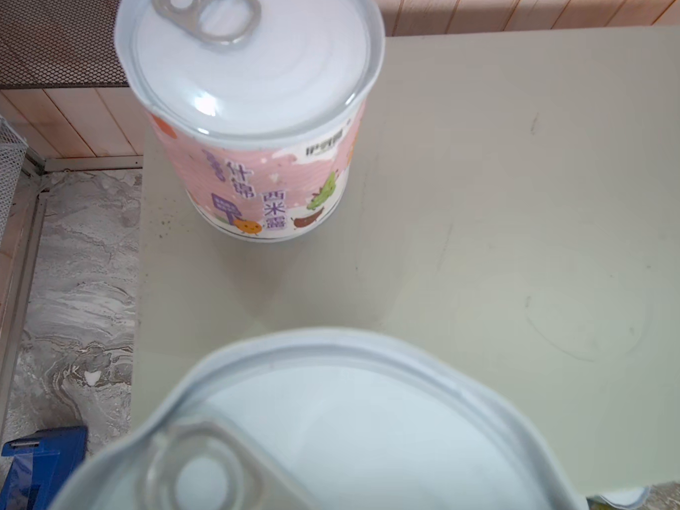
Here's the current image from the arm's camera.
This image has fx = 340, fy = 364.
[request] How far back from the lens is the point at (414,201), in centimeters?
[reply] 15.5 centimeters.
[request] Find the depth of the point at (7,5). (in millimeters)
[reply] 309 millimeters.
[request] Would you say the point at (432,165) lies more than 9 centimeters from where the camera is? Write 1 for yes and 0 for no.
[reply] 1
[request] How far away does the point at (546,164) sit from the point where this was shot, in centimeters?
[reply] 17.2 centimeters.
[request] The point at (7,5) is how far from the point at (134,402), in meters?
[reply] 0.425 meters.
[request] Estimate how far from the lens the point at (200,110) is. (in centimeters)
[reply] 8.7 centimeters.
